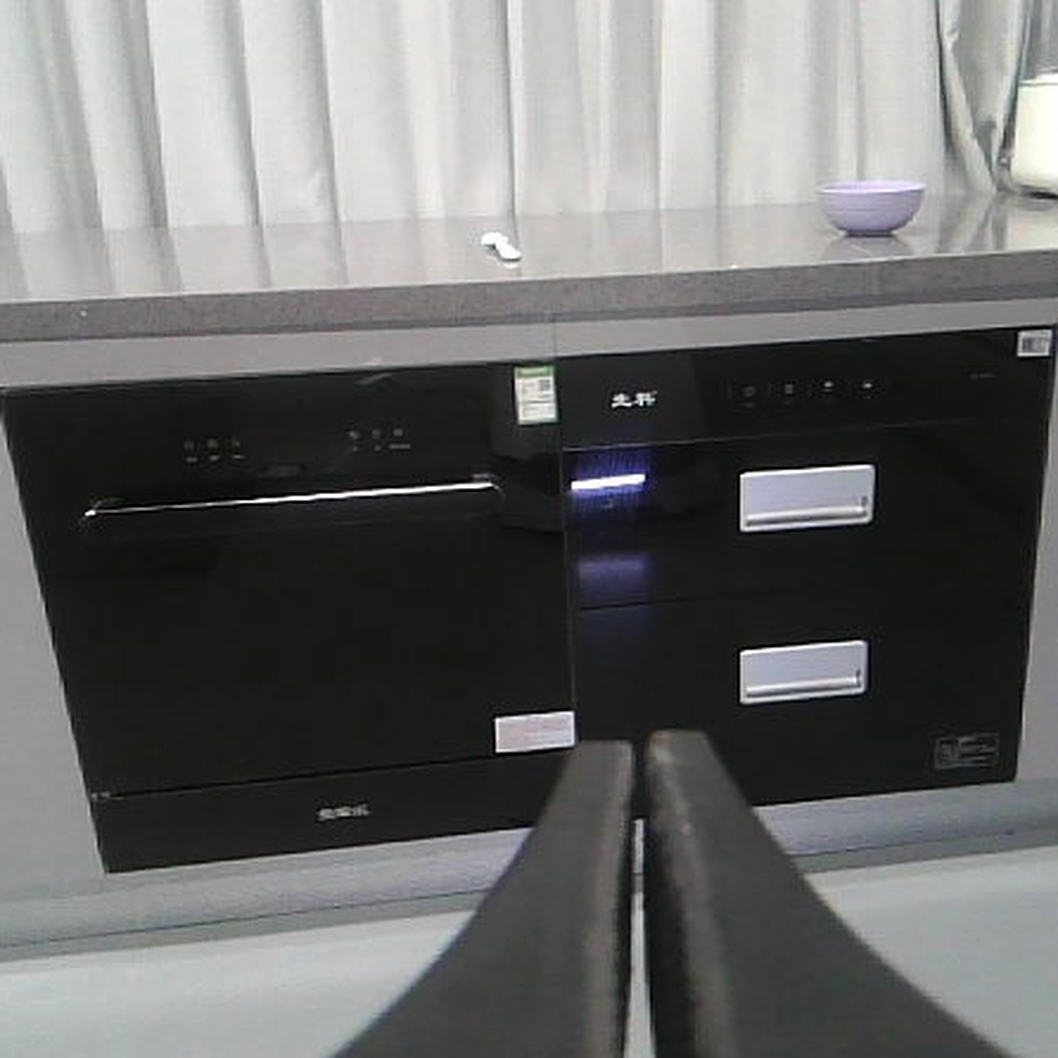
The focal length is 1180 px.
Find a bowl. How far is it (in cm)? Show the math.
Location: (876, 207)
Edges: (821, 207), (916, 207)
Size in pixels = 916 - 821 = 95 px
Actual size ~ 11.4 cm
Distance from the camera = focal length * actual size / size in pixels = 1180 * 11.4 / 95 = 141.6 cm
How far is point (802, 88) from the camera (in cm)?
183.8
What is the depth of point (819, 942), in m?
0.084
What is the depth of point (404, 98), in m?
1.805
